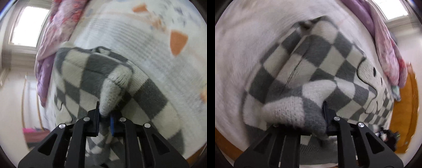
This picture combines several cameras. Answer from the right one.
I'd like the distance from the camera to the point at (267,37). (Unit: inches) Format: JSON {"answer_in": 4.5}
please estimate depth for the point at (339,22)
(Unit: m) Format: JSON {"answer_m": 0.240}
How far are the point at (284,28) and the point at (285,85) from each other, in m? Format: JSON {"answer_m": 0.125}
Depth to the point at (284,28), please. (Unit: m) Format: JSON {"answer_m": 0.127}
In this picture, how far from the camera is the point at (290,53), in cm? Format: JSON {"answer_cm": 13.3}
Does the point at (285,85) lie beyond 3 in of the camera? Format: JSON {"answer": true}
